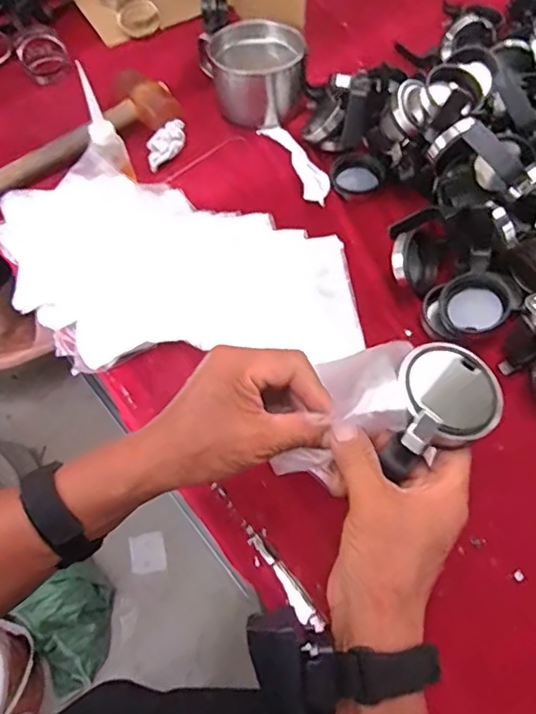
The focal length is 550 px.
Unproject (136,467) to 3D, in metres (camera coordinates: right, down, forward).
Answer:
(-0.086, 0.072, 0.359)

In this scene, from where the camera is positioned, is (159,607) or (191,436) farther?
(159,607)

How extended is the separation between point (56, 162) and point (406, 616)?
69.3 centimetres

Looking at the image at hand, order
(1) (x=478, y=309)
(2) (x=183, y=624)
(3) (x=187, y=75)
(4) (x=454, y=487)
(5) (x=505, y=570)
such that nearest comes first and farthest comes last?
(4) (x=454, y=487), (5) (x=505, y=570), (1) (x=478, y=309), (3) (x=187, y=75), (2) (x=183, y=624)

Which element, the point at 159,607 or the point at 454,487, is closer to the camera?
the point at 454,487

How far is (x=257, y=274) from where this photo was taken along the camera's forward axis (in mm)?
661

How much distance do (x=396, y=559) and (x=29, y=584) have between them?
0.25m

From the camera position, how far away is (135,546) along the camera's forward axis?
1.25 meters

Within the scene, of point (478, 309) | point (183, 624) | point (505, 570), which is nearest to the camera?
point (505, 570)

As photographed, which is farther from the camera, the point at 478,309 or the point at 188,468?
the point at 478,309

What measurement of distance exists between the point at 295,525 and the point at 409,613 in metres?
0.22

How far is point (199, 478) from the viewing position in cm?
35.7

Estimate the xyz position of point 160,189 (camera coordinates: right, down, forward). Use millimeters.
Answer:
(-143, -223, 729)

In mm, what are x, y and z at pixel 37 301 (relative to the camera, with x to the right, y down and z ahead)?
(-258, -62, 613)

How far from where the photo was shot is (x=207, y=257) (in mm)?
674

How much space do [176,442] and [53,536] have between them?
0.10 meters

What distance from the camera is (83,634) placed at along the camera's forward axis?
1.10 metres

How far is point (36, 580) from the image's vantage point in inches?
14.90

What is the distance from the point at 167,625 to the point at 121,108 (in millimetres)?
966

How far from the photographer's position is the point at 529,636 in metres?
0.46

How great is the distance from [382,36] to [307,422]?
85.5cm

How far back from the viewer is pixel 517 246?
599 mm

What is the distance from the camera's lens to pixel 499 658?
45.4 cm
